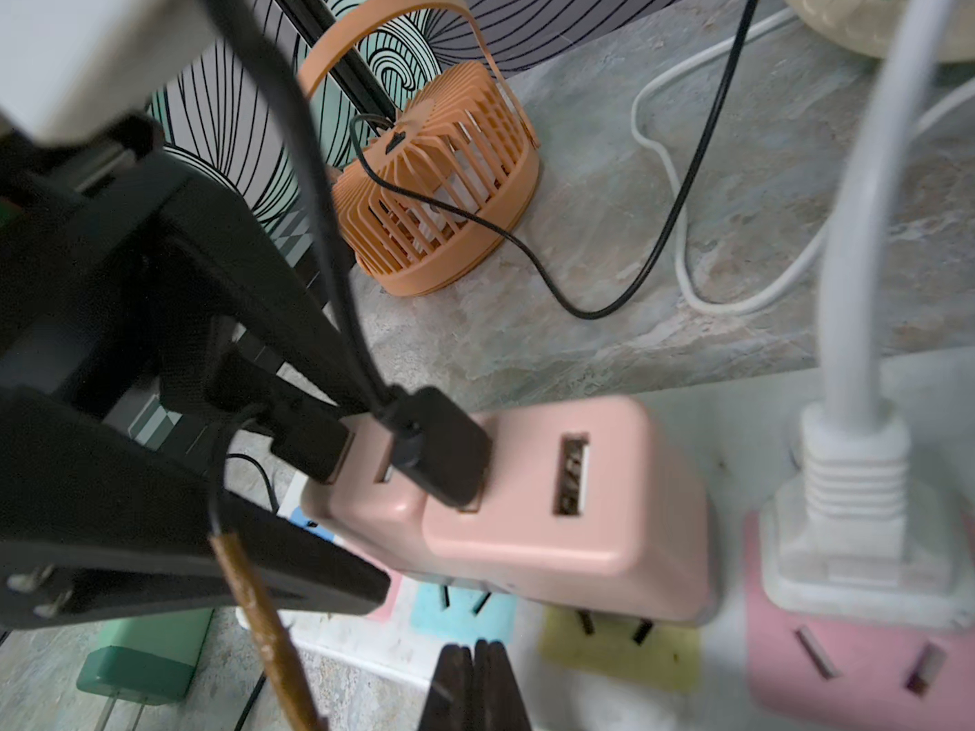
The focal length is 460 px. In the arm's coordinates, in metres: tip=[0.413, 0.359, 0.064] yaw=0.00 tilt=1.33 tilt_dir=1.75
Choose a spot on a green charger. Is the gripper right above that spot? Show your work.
Green charger: at (142, 663)
Where the gripper would land: (583, 730)
Gap right in the picture ≈ -0.204 m
Gap up in the picture ≈ 0.043 m
Picture right, in the arm's axes = (cos(yaw), sin(yaw)) = (cos(0.00), sin(0.00)) = (1.000, 0.000)
Picture up, in the arm's axes = (-sin(yaw), cos(yaw)) = (0.000, 1.000)
Move = gap right * picture right + gap up * picture up = -0.204 * (1.000, 0.000) + 0.043 * (0.000, 1.000) = (-0.204, 0.043) m
Target = tip + move = (0.413, 0.359) + (-0.204, 0.043) = (0.209, 0.402) m
Distance to move = sqrt((-0.204)^2 + 0.043^2) = 0.208 m
Lined up (within 0.02 m)? 0.208 >= 0.02, so no
